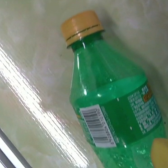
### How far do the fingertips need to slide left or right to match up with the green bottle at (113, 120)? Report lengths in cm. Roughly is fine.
Right 3 cm

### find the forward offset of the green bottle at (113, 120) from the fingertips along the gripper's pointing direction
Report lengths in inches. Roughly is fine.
1 in

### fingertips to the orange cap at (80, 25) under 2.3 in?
No

